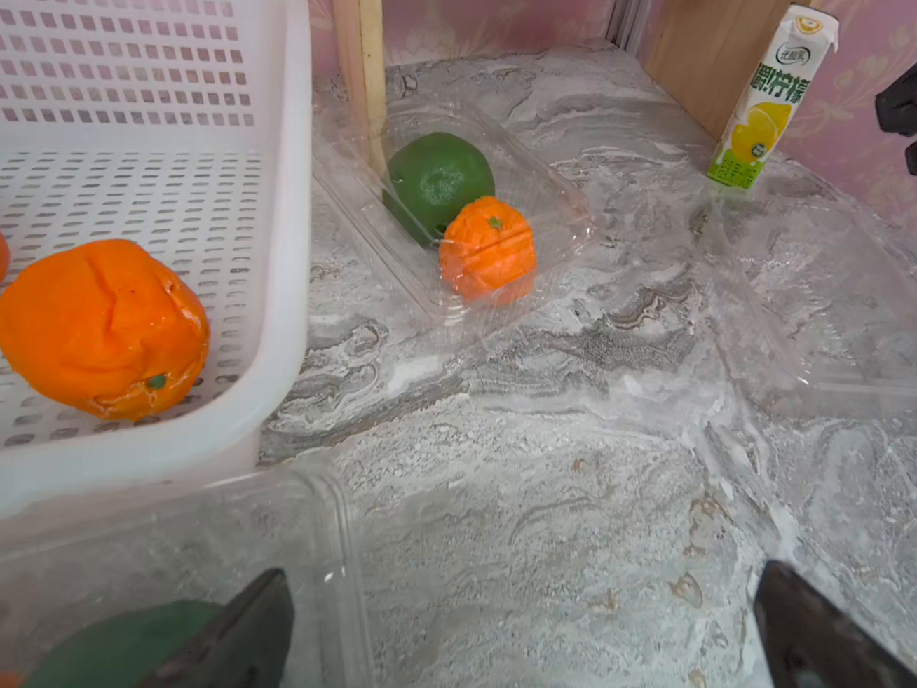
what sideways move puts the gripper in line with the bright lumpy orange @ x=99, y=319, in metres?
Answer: Probably 0.170m left.
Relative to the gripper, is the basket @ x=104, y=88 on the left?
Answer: Yes.
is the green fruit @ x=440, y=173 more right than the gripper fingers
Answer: No.
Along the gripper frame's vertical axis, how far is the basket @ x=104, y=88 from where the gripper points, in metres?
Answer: It's 0.074m up in the gripper's frame.
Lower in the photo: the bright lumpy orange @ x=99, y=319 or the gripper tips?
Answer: The gripper tips are lower in the photo.
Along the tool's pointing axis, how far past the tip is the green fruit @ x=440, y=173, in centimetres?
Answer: 24.6cm in the pointing direction.
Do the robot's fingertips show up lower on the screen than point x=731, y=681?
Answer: No.
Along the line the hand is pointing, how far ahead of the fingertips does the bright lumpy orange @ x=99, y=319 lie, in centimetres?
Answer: Looks like 10.5cm.
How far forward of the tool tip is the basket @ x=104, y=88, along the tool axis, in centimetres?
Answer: 30.2cm or so.
